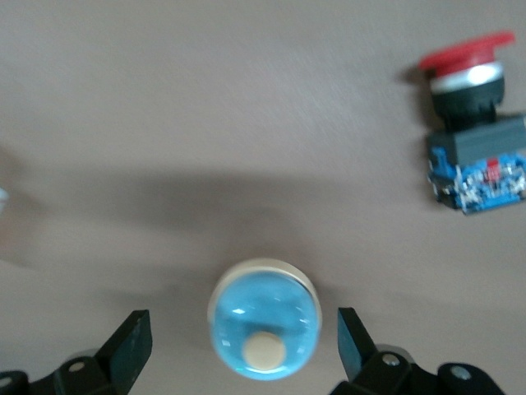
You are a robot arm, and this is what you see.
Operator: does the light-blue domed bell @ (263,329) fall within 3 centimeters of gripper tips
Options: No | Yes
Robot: Yes
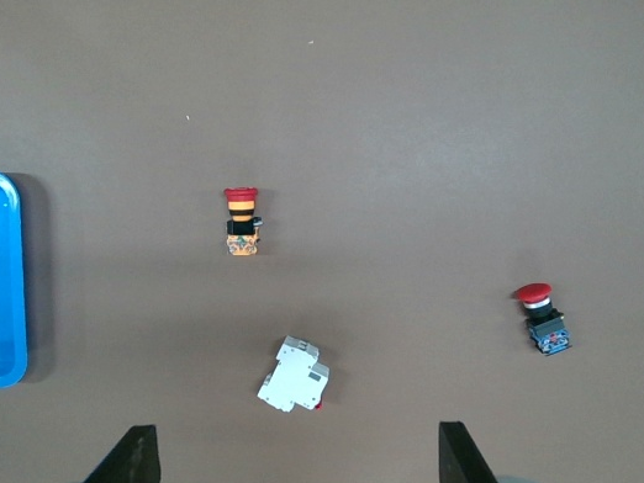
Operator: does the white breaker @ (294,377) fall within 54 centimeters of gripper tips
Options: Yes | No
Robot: Yes
